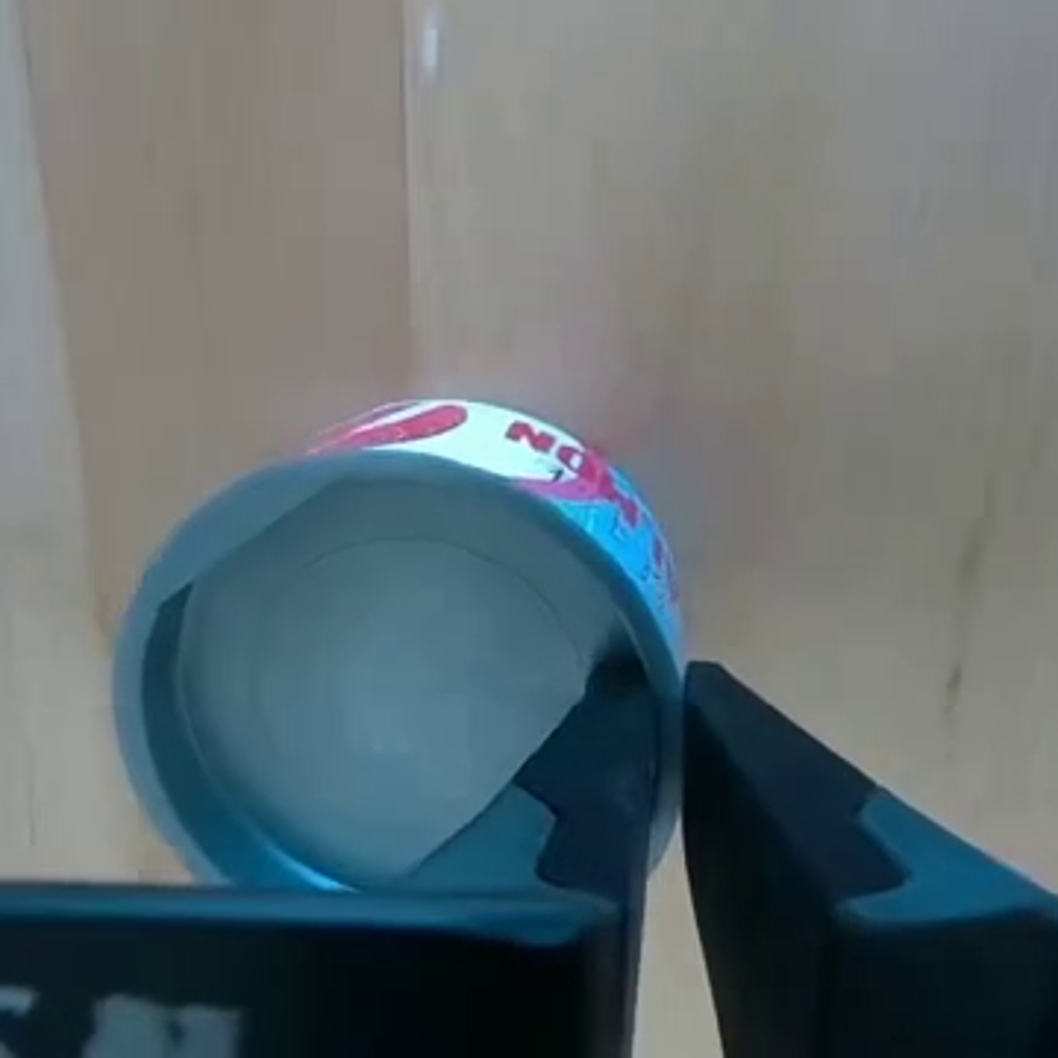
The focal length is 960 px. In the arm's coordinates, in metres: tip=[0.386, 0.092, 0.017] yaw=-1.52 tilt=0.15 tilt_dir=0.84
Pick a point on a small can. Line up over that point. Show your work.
Small can: at (392, 706)
Going straight down, the gripper lands at: (662, 639)
Gap right in the picture ≈ -0.032 m
Gap up in the picture ≈ -0.003 m
Picture right, in the arm's axes = (cos(yaw), sin(yaw)) = (cos(-1.52), sin(-1.52)) = (0.051, -0.999)
Picture up, in the arm's axes = (-sin(yaw), cos(yaw)) = (0.999, 0.051)
Move = gap right × picture right + gap up × picture up = -0.032 × (0.051, -0.999) + (-0.003) × (0.999, 0.051) = (-0.005, 0.032) m
New position = tip + move = (0.386, 0.092) + (-0.005, 0.032) = (0.381, 0.124) m
Distance to move = √((-0.005)² + 0.032²) = 0.032 m
Lined up before the move (within 0.02 m)? 0.032 ≥ 0.02, so no
